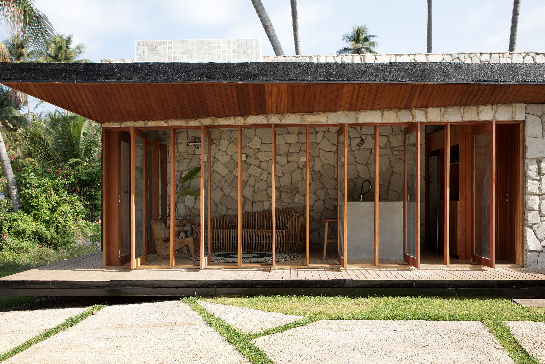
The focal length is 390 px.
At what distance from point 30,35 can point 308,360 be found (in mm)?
12983

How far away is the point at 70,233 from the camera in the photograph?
10.9 metres

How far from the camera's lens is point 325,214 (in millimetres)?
8862

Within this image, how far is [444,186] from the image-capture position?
20.7 ft

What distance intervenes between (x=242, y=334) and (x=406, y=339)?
165 centimetres

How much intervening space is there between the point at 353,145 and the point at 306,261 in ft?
11.5

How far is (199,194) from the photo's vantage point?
7.84 metres

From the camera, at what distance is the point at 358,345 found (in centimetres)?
381

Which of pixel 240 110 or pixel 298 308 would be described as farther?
pixel 240 110

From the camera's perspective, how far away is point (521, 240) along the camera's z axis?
6.10 meters

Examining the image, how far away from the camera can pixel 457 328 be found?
168 inches

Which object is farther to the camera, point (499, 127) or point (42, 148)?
point (42, 148)

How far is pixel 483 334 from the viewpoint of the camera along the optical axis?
407 cm

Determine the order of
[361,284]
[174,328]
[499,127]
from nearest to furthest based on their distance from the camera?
[174,328], [361,284], [499,127]

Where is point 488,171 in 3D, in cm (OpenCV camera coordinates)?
(339, -17, 622)

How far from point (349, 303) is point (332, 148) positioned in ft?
14.7

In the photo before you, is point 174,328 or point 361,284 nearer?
point 174,328

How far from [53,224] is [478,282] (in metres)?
10.5

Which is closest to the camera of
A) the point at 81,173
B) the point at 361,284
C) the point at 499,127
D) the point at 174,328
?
the point at 174,328

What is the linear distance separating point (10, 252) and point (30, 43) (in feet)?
21.4

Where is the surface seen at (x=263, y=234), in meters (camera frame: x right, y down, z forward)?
(-0.20, 1.07, 8.08)

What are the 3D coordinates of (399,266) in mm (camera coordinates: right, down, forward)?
(2007, 1333, 6216)

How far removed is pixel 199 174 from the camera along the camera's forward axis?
353 inches
